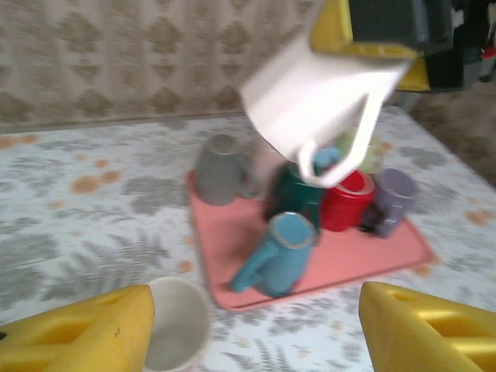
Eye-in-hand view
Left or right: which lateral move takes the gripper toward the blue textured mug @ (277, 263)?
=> right
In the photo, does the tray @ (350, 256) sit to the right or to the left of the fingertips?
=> right
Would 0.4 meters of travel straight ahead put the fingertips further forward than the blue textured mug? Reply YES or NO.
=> YES
